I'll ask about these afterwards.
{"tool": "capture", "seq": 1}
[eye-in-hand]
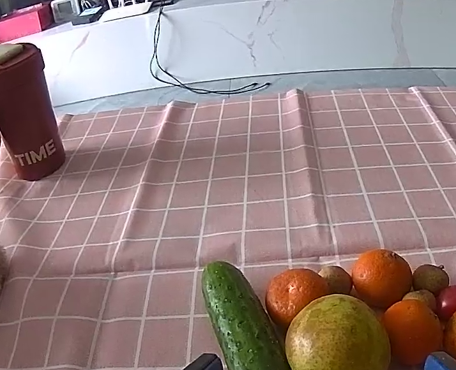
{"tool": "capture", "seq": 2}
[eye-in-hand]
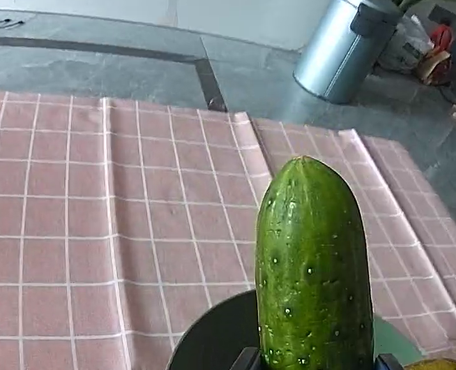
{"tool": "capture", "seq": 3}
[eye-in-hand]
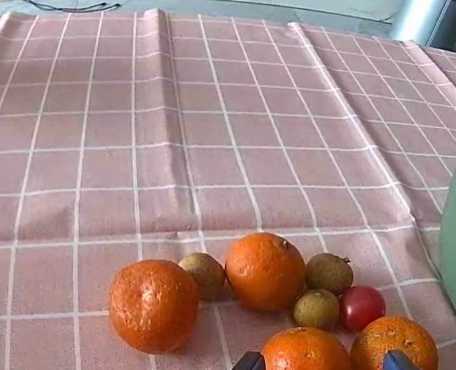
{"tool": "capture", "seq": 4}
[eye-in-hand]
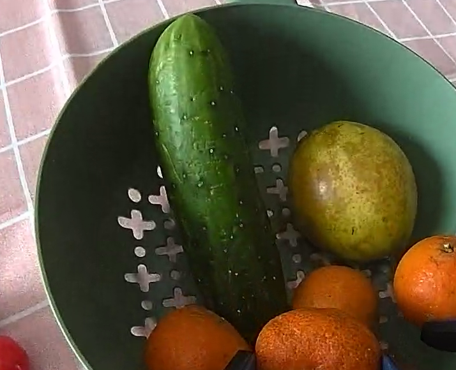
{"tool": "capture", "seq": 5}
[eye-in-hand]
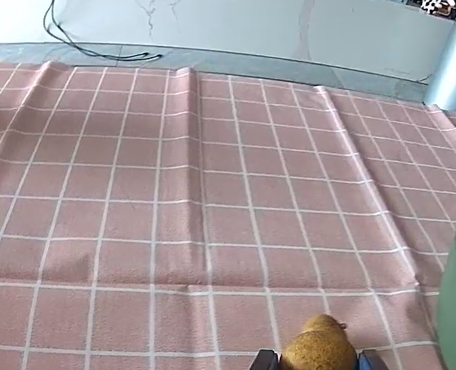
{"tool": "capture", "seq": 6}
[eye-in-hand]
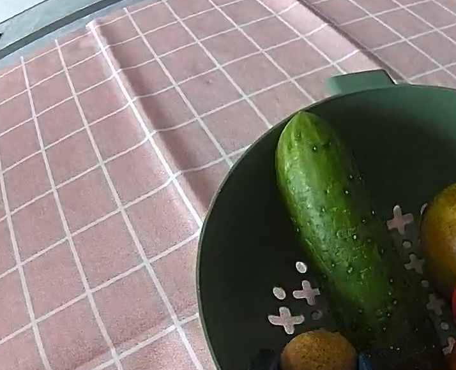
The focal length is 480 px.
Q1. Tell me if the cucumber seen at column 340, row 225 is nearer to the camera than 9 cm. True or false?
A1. false

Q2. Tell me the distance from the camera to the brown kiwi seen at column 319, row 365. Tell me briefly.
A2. Roughly 13.7 cm.

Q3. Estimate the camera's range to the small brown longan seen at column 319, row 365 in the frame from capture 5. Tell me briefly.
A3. Maybe 13.7 cm.

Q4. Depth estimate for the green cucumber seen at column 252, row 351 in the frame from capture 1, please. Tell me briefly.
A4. Roughly 27.5 cm.

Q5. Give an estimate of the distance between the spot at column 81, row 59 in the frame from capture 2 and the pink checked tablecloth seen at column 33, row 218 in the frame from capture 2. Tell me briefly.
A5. Roughly 110.8 cm in a straight line.

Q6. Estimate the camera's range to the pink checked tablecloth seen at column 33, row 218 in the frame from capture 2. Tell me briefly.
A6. Looks like 37.6 cm.

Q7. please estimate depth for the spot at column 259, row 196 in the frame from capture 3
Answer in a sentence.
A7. The depth is 32.3 cm.

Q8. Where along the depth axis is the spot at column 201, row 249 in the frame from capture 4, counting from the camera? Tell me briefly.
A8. Roughly 18.8 cm.

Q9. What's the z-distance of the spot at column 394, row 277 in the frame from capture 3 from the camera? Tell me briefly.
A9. Estimated at 28.7 cm.

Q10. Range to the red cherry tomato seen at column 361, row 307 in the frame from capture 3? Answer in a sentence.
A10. I'd say 24.4 cm.

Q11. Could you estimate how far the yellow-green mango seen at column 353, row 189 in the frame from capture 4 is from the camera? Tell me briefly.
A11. 19.7 cm or so.

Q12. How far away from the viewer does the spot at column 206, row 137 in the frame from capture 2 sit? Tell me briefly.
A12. Depth: 53.2 cm.

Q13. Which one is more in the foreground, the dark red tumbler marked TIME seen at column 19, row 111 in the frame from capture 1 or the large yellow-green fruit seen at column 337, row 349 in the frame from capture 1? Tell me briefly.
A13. the large yellow-green fruit

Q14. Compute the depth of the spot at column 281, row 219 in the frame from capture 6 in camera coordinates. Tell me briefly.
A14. Roughly 22.3 cm from the viewpoint.

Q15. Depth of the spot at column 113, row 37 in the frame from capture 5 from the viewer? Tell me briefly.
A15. Roughly 165.2 cm.

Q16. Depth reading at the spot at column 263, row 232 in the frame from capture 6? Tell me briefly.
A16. Maybe 21.6 cm.

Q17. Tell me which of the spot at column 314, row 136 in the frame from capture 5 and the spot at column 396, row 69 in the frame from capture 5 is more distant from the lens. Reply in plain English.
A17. The spot at column 396, row 69 in the frame from capture 5.

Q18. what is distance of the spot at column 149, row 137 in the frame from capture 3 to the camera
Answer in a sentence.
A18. The depth is 35.7 cm.

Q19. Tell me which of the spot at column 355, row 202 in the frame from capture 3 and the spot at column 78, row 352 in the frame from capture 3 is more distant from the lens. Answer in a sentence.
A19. I think the spot at column 355, row 202 in the frame from capture 3.

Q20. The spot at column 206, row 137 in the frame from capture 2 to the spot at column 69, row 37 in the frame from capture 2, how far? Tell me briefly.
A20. 111.8 cm or so.

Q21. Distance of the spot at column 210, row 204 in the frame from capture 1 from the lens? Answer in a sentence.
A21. It's 46.8 cm away.

